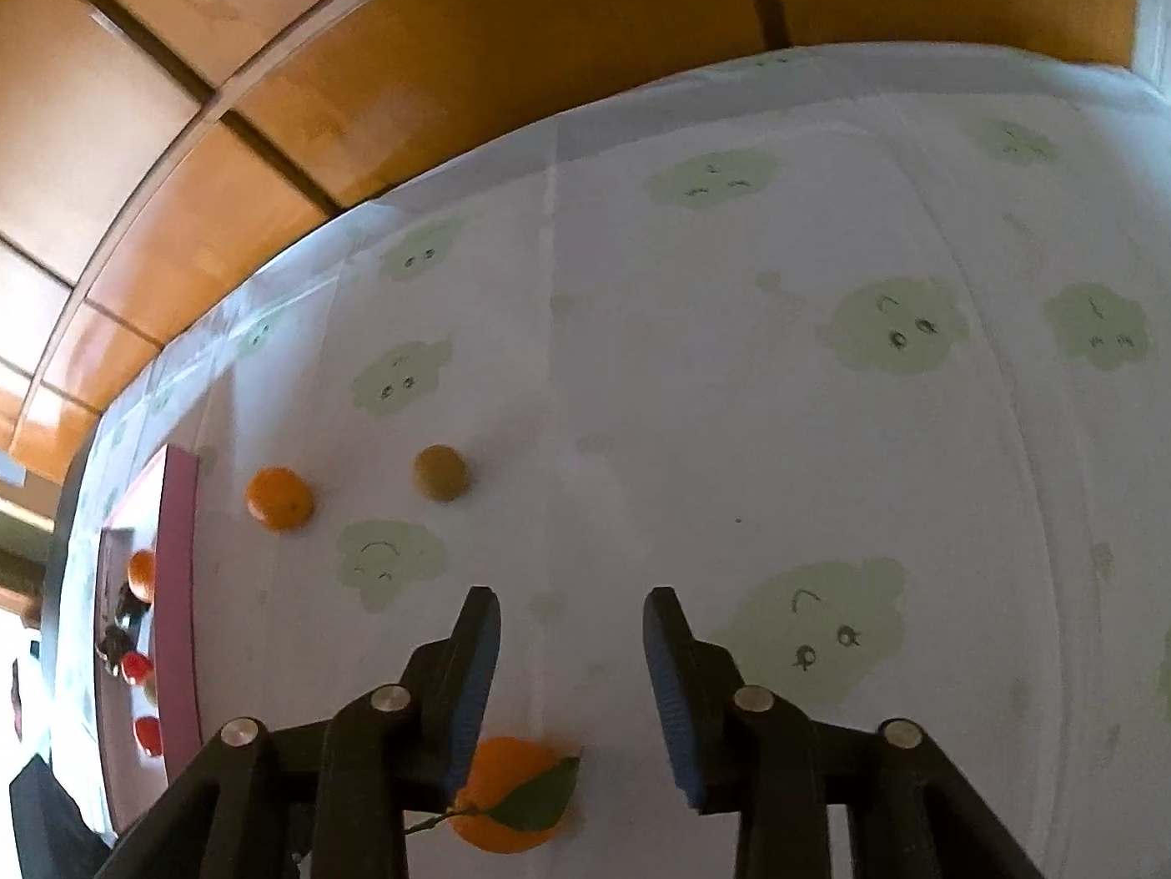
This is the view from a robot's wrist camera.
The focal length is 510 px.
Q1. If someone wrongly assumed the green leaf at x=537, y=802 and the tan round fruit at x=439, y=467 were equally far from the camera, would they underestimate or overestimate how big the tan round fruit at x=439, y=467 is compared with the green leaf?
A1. underestimate

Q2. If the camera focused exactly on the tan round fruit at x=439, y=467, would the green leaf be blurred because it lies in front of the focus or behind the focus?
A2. in front of the focus

